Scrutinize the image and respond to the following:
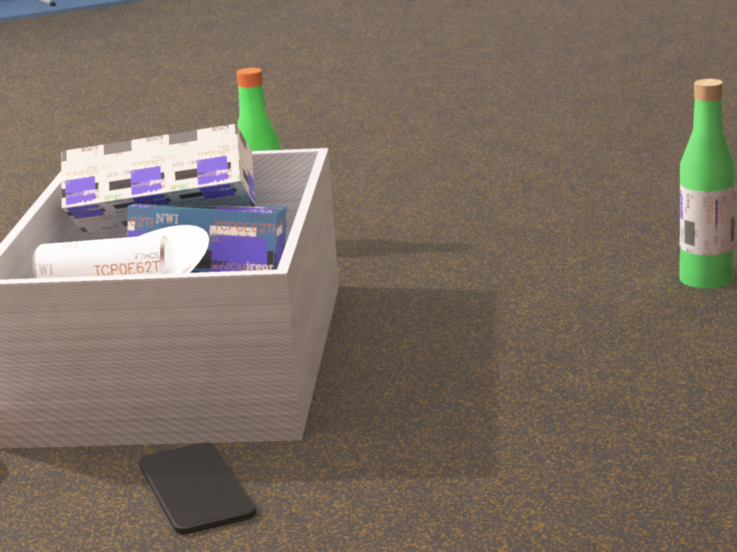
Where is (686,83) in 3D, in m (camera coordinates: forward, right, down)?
(2.661, 0.527, -0.318)

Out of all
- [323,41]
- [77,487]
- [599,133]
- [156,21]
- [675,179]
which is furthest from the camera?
[156,21]

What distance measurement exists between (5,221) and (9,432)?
0.72 m

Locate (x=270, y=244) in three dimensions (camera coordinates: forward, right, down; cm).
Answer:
(171.2, -10.4, -3.3)

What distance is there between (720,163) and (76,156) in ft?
2.32

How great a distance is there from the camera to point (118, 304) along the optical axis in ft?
4.88

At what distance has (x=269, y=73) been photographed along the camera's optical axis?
292.6cm

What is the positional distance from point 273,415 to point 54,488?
21.2 cm

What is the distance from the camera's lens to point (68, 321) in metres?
1.50

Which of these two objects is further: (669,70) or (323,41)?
(323,41)

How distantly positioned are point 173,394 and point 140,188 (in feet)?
0.99

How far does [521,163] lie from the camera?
230.6 centimetres

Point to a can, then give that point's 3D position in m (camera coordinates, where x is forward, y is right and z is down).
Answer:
[105, 257], at (1.587, -0.260, -0.018)

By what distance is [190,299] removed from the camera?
4.858 feet

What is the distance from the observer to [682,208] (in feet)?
5.92

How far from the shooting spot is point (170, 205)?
1.75 metres

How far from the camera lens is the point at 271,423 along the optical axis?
1521 millimetres

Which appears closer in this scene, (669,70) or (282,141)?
(282,141)
